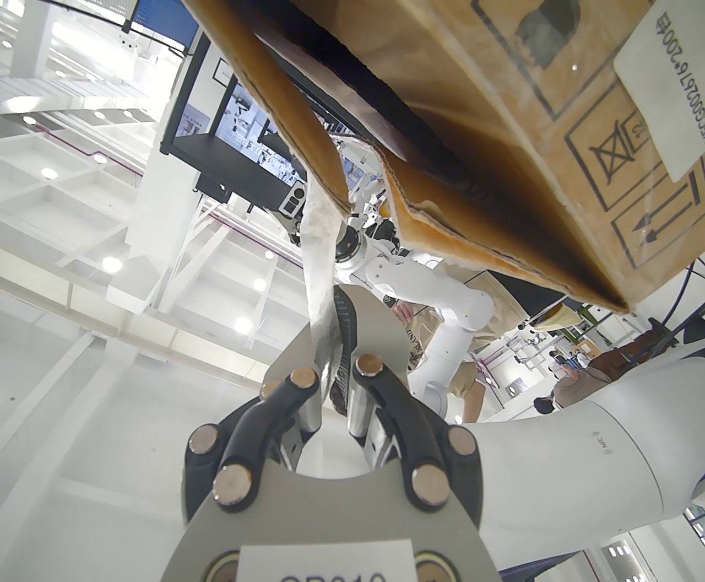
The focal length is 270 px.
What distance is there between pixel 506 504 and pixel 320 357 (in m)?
0.49

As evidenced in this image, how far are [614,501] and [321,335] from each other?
1.880ft

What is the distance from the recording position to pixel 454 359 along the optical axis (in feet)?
2.12

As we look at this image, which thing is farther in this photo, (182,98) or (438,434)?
(182,98)

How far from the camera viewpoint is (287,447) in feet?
0.25

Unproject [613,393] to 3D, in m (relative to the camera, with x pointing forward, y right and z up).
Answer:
(0.445, 0.482, -0.177)

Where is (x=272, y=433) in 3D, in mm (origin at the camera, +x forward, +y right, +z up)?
(68, -18, -35)

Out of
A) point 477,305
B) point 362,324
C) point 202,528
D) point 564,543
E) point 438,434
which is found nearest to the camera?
point 202,528

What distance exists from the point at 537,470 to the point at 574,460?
2.38 inches

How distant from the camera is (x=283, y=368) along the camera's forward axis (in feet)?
0.30

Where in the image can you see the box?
(494, 109)

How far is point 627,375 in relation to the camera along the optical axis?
45.8 cm

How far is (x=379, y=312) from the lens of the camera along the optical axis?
103 millimetres

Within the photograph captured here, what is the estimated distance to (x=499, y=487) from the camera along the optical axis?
40.9cm

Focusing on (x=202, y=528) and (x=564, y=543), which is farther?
(x=564, y=543)

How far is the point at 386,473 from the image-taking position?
0.06 metres

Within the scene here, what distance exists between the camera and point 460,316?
0.60 meters

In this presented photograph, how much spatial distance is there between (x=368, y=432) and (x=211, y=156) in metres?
0.95
